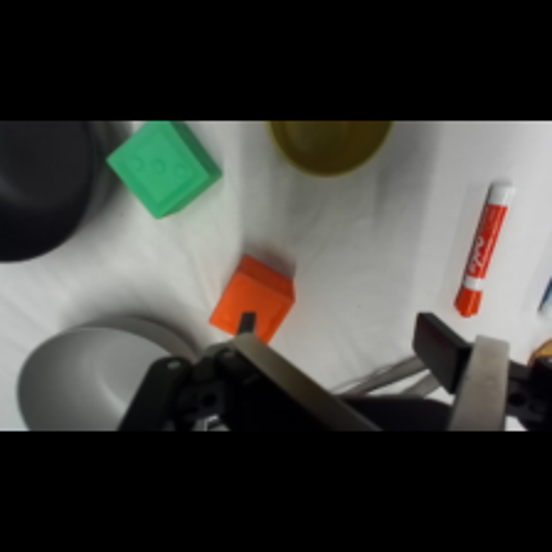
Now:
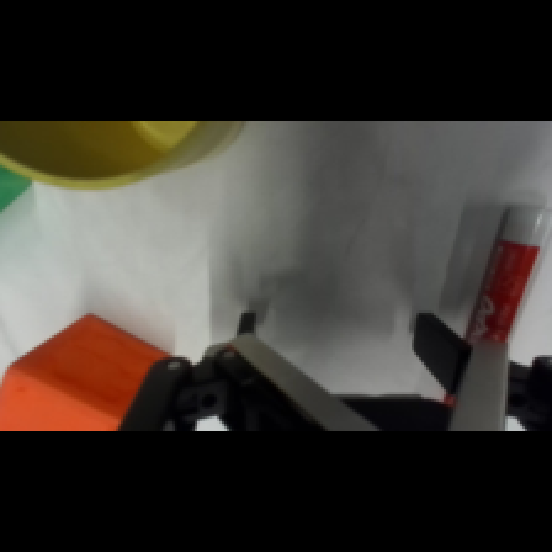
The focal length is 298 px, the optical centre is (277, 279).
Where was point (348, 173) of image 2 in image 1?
[403, 167]
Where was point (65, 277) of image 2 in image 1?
[233, 232]
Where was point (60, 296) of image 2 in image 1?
[229, 244]
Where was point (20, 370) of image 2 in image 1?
[240, 273]
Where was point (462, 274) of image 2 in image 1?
[465, 224]
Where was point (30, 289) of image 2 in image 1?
[211, 240]
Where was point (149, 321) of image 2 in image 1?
[281, 258]
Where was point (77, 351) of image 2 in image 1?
[254, 269]
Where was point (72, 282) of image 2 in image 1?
[237, 234]
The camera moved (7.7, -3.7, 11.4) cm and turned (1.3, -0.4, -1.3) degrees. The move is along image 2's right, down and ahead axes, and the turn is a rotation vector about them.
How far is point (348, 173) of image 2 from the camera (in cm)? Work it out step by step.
Same point in image 1: (403, 167)
Lens distortion: small
Without the rotation = (403, 167) rotated by (-1.3, 0.4, 1.3) degrees = (407, 177)
Disparity in x = 407 - 348 = 59 px
Pixels from centre = 407 - 277 = 130 px
Depth = (focal length * move right - pixels from centre * move ahead) / disparity = (298 * 7.7 - 130 * 11.4) / 59 = (2294.6 - 1482) / 59 = 812.6 / 59 = 13.8 cm
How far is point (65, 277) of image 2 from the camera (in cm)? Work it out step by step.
Same point in image 1: (233, 232)
Lens distortion: small
Without the rotation = (233, 232) rotated by (-1.3, 0.4, 1.3) degrees = (236, 238)
Disparity in x = 236 - 65 = 171 px
Pixels from centre = 236 - 277 = -41 px
Depth = (focal length * move right - pixels from centre * move ahead) / disparity = (298 * 7.7 - (-41) * 11.4) / 171 = (2294.6 - (-467.4)) / 171 = 2762 / 171 = 16.2 cm
